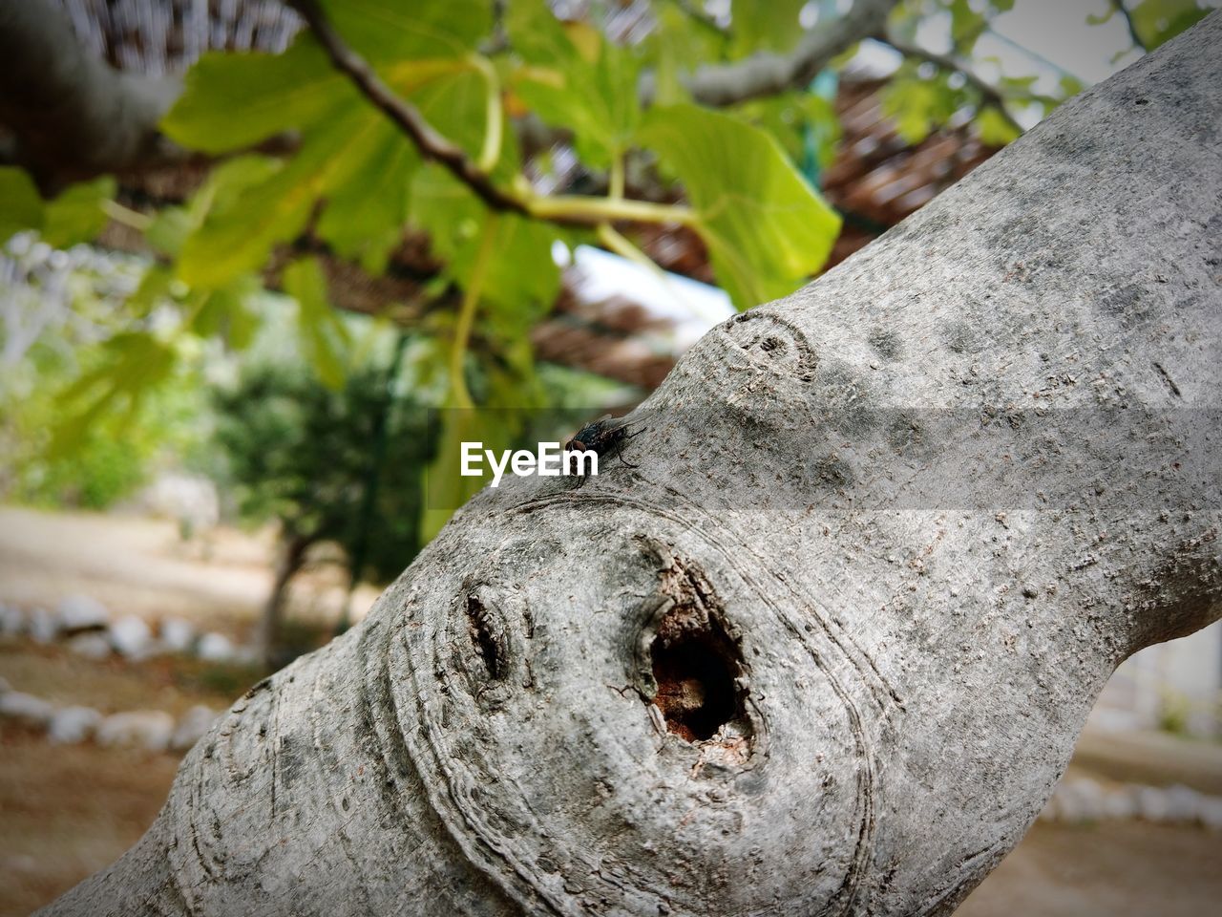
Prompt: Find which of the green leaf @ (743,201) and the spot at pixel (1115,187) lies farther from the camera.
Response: The green leaf @ (743,201).

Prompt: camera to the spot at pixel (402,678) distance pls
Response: ~21.0cm.

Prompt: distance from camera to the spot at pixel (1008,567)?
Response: ~20.5cm.

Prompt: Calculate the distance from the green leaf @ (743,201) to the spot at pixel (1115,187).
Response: ~19.0cm.

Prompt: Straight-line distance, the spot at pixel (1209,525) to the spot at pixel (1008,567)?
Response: ~4.8cm.

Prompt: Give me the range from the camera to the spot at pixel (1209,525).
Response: ~21.0cm.

